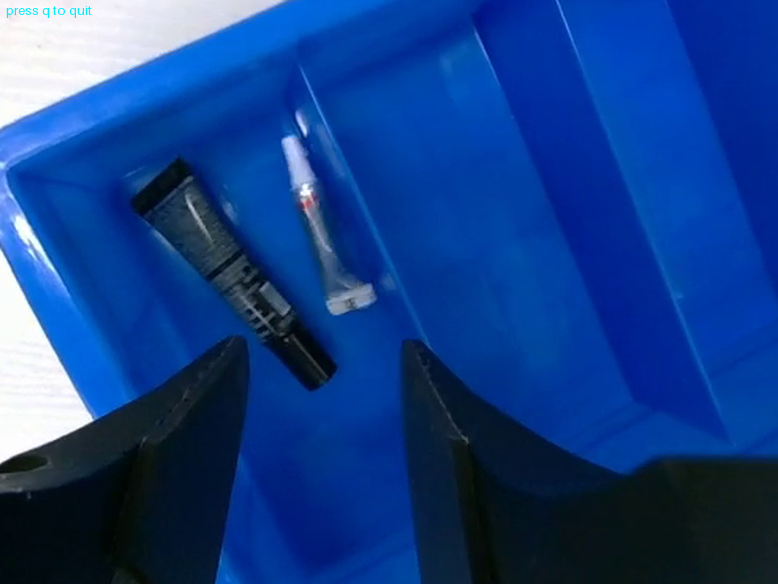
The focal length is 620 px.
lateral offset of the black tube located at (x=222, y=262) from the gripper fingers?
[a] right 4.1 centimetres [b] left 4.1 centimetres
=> b
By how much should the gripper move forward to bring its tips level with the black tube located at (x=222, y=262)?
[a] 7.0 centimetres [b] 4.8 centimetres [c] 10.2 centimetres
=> a
